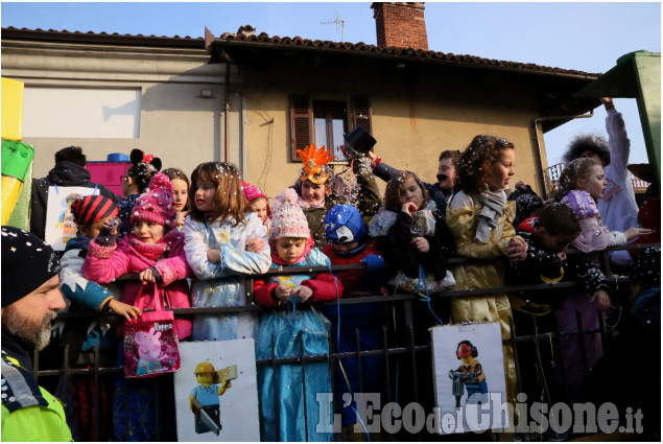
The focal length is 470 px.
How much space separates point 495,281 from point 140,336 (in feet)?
7.59

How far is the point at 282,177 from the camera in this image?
1043 centimetres

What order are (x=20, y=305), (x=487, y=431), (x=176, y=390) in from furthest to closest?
(x=487, y=431)
(x=176, y=390)
(x=20, y=305)

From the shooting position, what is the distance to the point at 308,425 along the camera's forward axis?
2.80 metres

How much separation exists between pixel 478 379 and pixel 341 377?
861mm

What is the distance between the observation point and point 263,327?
116 inches

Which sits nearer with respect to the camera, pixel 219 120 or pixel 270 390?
pixel 270 390

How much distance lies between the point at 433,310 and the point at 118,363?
2.03 m

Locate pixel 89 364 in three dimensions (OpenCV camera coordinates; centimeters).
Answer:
(-145, 85, 282)

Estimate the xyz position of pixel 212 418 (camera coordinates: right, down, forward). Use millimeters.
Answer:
(-652, 1075, 2586)

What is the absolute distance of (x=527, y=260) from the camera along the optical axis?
10.5ft

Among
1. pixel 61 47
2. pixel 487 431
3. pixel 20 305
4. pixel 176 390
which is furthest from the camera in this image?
pixel 61 47

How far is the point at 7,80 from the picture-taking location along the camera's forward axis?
9.46 ft

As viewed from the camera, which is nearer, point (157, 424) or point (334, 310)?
point (157, 424)

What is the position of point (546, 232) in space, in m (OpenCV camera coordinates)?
(1.51, 0.07, 3.32)

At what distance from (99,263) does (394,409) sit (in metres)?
1.99

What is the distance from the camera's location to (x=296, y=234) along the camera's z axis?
125 inches

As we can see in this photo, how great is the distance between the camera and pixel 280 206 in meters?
3.41

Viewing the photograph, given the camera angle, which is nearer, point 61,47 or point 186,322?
point 186,322

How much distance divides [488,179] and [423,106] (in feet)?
28.2

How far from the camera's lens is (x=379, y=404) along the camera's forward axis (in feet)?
10.0

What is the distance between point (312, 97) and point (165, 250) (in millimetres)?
8369

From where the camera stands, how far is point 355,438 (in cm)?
303
